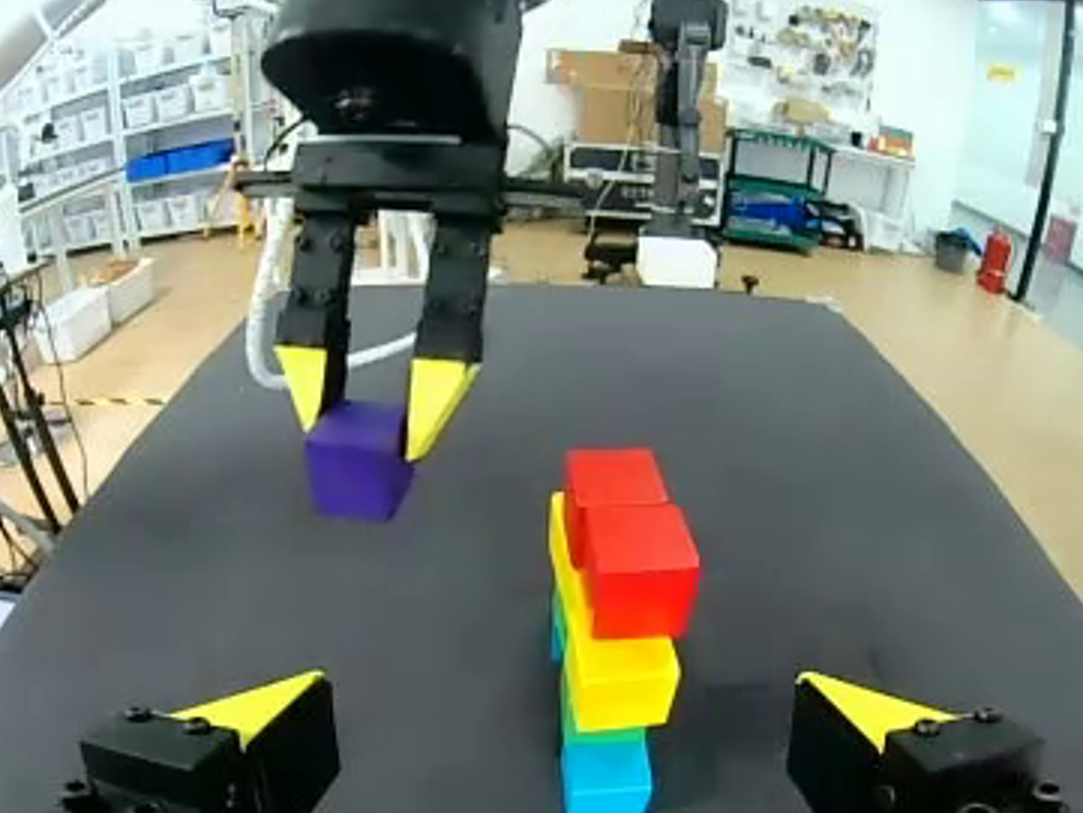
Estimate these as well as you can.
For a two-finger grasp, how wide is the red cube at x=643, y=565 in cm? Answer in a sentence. The span of the red cube at x=643, y=565 from edge to edge is 3.3 centimetres.
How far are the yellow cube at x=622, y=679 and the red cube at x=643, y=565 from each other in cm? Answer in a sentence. The Euclidean distance from the yellow cube at x=622, y=679 to the red cube at x=643, y=565 measures 3.6 centimetres.
